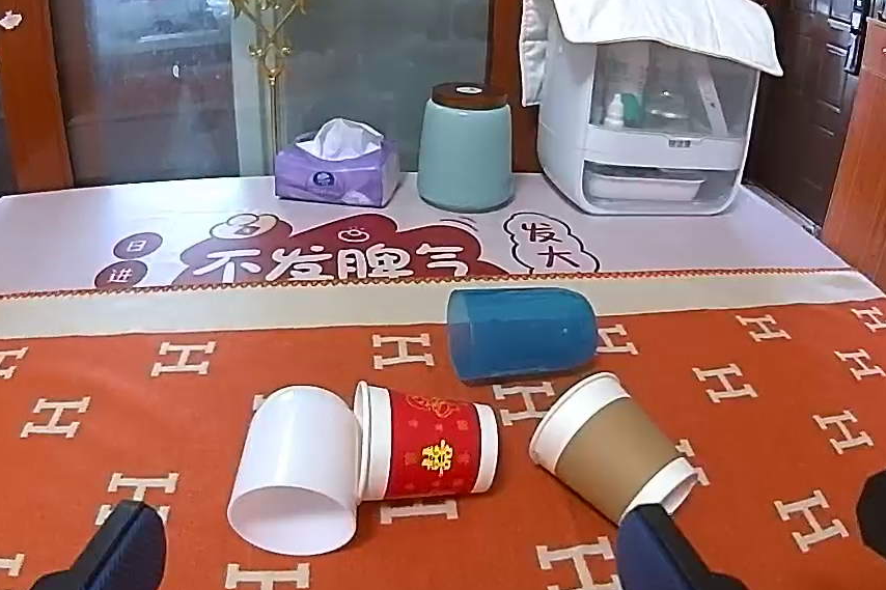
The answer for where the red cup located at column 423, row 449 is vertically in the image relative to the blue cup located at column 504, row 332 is down.
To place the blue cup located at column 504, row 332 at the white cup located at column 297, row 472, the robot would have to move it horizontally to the left in the image.
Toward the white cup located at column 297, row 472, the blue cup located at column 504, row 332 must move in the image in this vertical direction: down.
